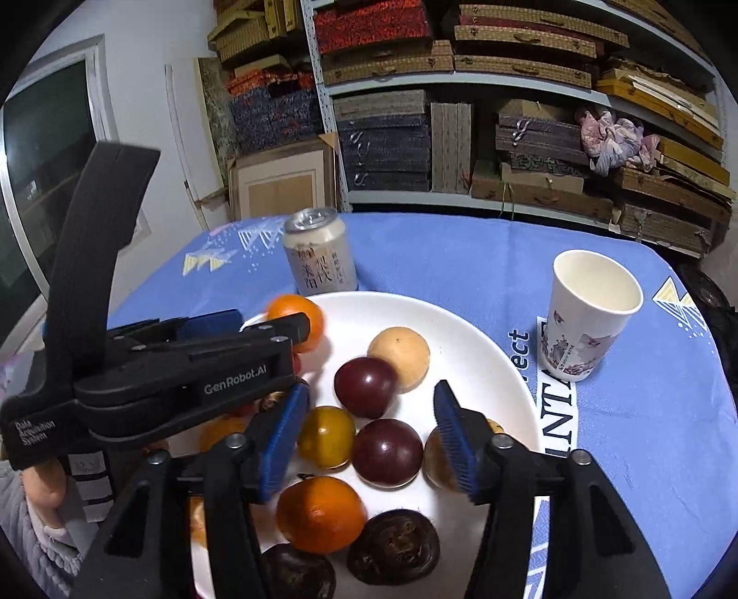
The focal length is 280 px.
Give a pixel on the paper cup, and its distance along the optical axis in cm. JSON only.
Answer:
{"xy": [590, 313], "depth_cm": 13.5}

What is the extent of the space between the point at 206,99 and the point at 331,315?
1572 millimetres

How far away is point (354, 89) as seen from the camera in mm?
884

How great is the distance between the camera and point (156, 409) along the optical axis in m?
0.064

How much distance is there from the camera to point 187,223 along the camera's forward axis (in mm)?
1167

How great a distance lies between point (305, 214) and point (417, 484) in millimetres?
253

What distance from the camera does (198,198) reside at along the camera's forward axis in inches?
46.40

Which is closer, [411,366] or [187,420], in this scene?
[187,420]

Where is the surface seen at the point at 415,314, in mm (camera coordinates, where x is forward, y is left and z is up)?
(221, -35, 1)

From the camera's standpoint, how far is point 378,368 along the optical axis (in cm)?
17.1

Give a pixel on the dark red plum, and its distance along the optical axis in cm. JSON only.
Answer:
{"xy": [367, 386], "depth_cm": 16.5}

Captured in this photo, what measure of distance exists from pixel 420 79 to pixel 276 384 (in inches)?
45.44

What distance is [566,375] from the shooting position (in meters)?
0.179

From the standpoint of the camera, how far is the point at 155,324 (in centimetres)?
13.4

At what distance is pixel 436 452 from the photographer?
0.132 metres

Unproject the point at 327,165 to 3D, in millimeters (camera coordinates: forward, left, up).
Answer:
(1068, 180, 630)

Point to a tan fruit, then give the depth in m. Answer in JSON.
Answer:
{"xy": [400, 352], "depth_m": 0.186}

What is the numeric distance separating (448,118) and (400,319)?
3.438 feet

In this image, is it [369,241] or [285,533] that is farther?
[369,241]

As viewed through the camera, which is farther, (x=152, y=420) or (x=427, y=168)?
(x=427, y=168)
